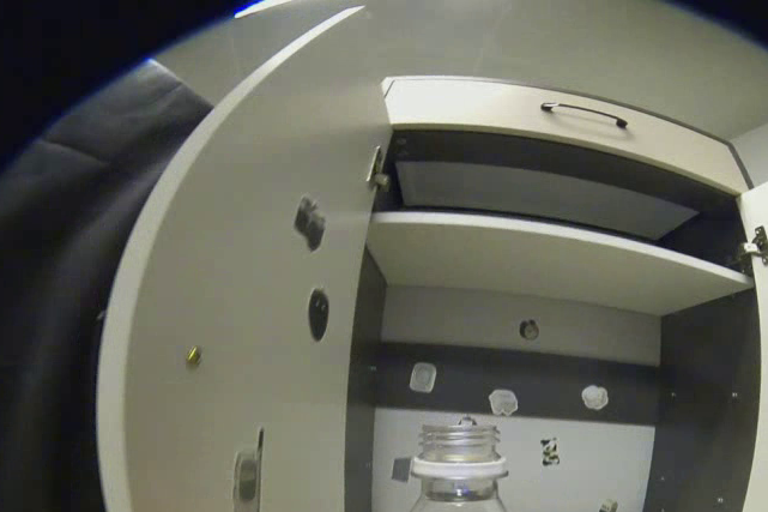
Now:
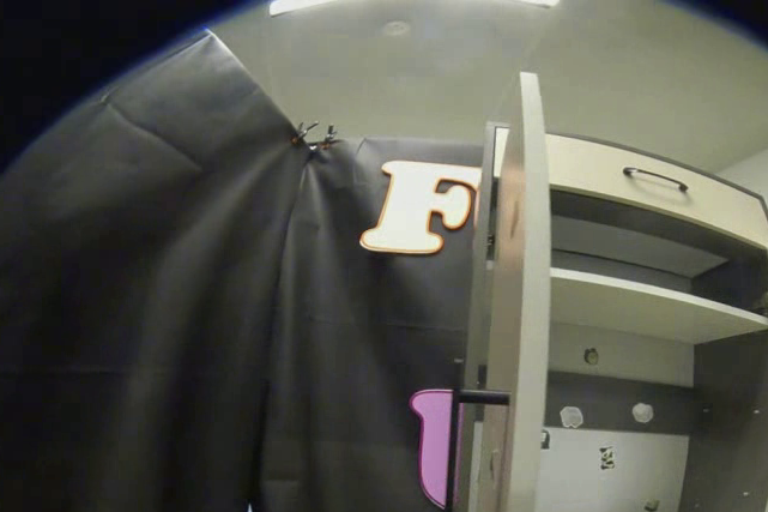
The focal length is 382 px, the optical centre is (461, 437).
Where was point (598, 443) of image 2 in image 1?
[538, 433]
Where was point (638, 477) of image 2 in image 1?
[589, 476]
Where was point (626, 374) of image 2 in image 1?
[573, 351]
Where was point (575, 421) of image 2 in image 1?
[508, 407]
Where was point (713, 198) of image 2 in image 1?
[662, 134]
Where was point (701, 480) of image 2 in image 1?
[668, 480]
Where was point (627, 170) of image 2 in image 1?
[545, 106]
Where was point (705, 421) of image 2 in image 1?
[671, 408]
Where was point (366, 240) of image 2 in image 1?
hidden
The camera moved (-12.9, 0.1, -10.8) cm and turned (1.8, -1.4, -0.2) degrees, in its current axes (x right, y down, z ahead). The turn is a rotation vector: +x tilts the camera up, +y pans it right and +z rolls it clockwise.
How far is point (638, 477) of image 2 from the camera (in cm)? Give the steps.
Match in image 1: (589, 476)
Lens distortion: too large to triangulate
Depth ≈ 72.1 cm
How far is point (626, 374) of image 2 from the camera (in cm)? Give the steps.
Match in image 1: (573, 351)
Lens distortion: too large to triangulate
Depth ≈ 70.6 cm
